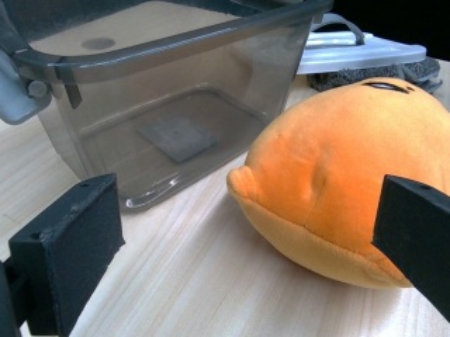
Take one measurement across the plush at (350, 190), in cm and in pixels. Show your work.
Real size ≈ 12.3 cm
Edges: (292, 260), (431, 95)
Size in pixels = √((431 − 292)² + (260 − 95)²) = 216 px
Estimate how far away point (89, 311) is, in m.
0.180
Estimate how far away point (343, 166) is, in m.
0.146
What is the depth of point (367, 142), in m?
0.148
